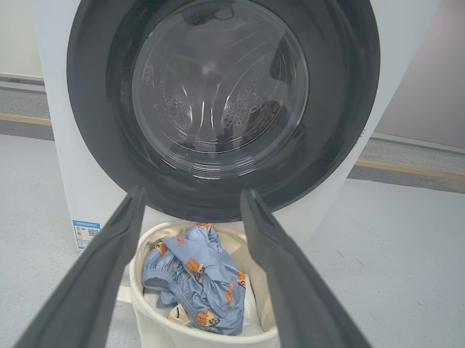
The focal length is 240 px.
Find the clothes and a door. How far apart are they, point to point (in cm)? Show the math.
Clothes: pixel (196, 280), depth ≈ 45.9 cm
Door: pixel (221, 87), depth ≈ 42.8 cm
Difference in the image plane ≈ 36.6 cm
Depth difference = 45.9 - 42.8 = 3.1 cm
Total distance = sqrt(difference in the image plane^2 + depth difference^2) = sqrt(36.6^2 + 3.1^2) = 36.7 cm
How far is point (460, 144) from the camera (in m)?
1.54
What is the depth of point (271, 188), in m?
0.48
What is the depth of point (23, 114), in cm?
115.2
